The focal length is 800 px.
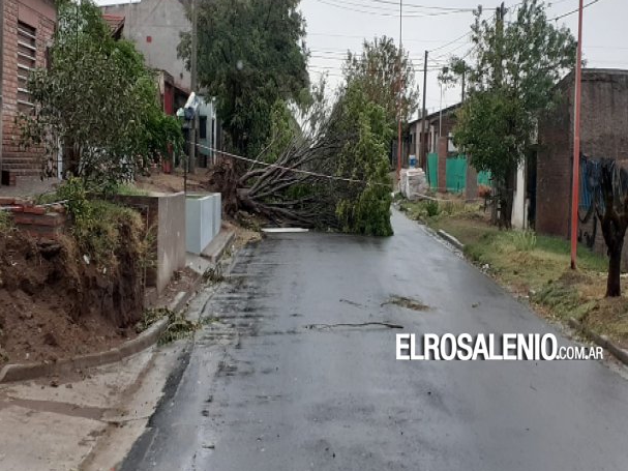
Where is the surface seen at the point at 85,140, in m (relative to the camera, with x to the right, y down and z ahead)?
(-3.00, -1.25, 10.54)

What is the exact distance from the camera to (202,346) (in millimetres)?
10082

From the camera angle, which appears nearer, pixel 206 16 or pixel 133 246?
pixel 133 246

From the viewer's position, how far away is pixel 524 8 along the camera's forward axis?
2250 centimetres

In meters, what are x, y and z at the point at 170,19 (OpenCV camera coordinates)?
(-8.32, -12.51, 46.49)

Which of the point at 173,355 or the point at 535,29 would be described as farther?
the point at 535,29

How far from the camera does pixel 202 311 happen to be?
12437mm

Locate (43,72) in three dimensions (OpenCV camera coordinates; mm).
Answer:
(-3505, -2108, 10448)

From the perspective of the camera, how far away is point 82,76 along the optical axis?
10.3m

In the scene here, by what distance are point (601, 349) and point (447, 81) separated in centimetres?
1594

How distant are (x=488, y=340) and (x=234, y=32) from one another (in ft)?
88.9

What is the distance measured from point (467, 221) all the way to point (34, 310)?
23089mm

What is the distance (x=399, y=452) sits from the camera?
6071mm

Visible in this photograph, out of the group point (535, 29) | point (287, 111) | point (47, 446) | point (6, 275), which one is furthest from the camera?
point (287, 111)

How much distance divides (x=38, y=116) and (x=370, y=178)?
16019 mm

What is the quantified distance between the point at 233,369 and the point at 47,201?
3002 mm

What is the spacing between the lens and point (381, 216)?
84.7 feet

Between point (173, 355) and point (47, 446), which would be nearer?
point (47, 446)

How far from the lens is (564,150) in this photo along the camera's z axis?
74.2 ft

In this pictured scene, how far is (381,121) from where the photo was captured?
29.4m

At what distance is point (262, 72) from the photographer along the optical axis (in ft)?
116

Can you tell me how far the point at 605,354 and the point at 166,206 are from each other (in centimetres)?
729

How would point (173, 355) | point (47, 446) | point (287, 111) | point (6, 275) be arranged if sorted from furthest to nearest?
point (287, 111)
point (173, 355)
point (6, 275)
point (47, 446)
